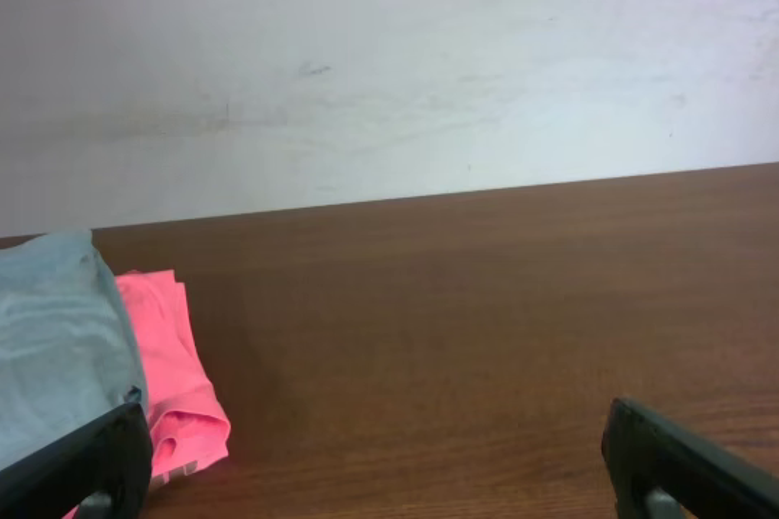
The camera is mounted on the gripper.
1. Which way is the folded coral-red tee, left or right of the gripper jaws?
left
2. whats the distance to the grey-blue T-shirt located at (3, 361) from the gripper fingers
24.5 cm
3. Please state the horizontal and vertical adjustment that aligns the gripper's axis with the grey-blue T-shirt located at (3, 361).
19.6 cm to the left, then 8.1 cm down
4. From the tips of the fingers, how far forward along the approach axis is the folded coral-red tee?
16.4 cm
